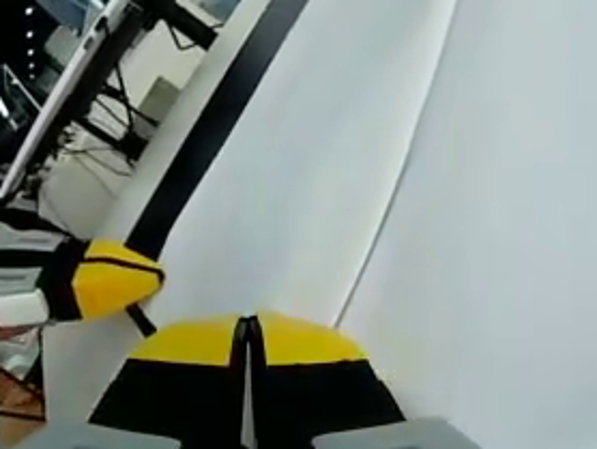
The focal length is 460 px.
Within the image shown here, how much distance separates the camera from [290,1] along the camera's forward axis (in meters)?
0.366

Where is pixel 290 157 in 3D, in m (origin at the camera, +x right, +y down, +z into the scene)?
(-0.003, -0.030, 0.205)

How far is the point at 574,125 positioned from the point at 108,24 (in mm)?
451

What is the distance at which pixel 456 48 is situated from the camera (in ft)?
0.458

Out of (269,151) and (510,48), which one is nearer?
(510,48)

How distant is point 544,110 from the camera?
0.098m

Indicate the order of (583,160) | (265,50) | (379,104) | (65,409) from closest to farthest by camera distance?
(583,160)
(379,104)
(65,409)
(265,50)

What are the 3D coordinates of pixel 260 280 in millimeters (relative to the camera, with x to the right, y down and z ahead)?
(-14, 21, 169)

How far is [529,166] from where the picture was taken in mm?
96

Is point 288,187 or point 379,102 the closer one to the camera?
point 379,102

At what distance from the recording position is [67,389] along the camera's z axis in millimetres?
294

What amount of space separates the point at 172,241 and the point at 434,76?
18.6cm

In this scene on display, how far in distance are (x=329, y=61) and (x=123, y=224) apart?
27.6 centimetres

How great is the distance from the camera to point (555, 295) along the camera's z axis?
0.077 metres

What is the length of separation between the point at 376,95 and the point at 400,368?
108 millimetres

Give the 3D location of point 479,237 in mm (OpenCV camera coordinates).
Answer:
(42, 5, 100)

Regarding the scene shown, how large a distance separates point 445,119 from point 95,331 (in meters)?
0.291

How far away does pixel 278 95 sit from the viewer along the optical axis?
10.30 inches

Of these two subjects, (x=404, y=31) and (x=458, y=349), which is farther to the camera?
(x=404, y=31)

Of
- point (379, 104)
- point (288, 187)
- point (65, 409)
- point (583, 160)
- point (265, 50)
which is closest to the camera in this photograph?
point (583, 160)

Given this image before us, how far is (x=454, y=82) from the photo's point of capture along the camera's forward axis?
133mm

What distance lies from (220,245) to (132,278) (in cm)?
5.9

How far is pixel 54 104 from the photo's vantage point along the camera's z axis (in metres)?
0.416
